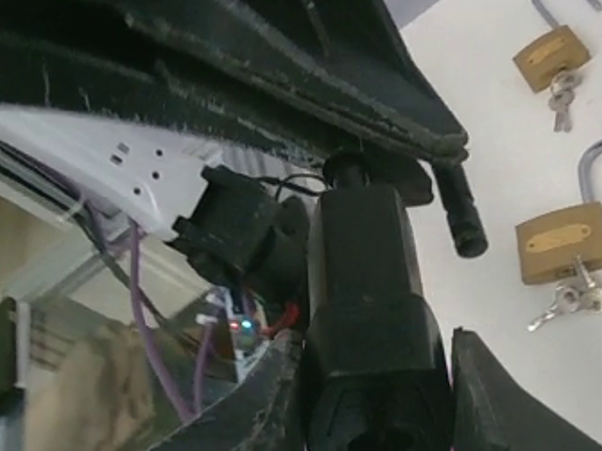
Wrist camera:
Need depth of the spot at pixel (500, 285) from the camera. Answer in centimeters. ~52.2 cm
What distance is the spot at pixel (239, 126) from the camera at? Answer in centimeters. ~17.6 cm
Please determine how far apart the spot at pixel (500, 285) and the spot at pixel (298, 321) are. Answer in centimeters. ~19.4 cm
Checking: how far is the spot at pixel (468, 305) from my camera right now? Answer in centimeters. ~53.1 cm
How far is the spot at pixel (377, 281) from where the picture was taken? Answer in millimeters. ~130 mm
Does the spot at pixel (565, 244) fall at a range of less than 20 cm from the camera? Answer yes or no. no
